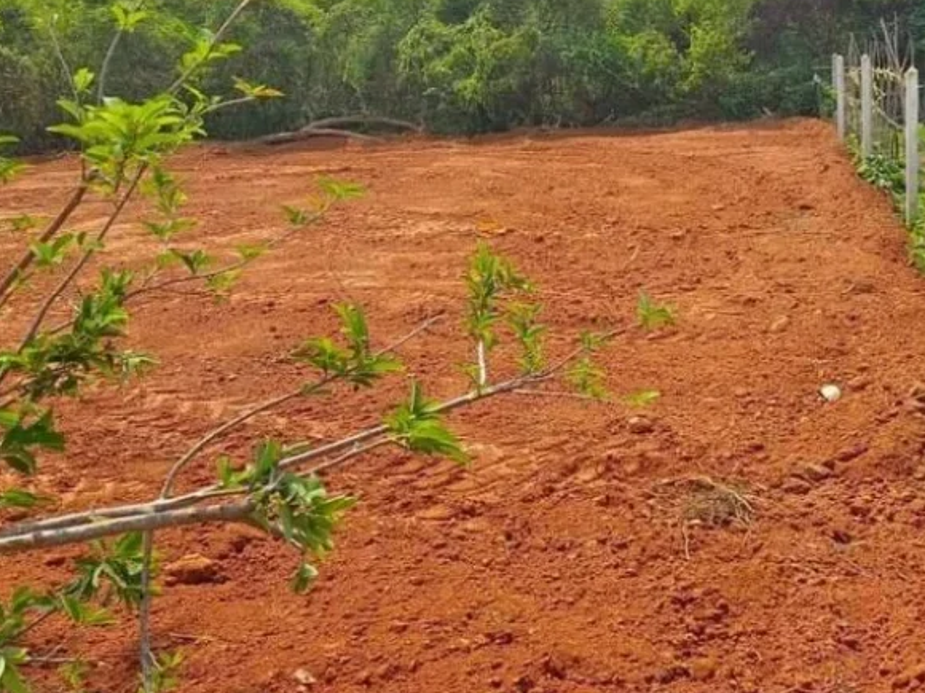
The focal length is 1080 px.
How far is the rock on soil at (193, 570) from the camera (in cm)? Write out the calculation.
Endpoints: (163, 569), (224, 569)
True size: about 18.3 cm
Apparent size = 224 - 163 = 61 px
Distance = focal length * true size / apparent size = 1080 * 18.3 / 61 = 324.0 cm
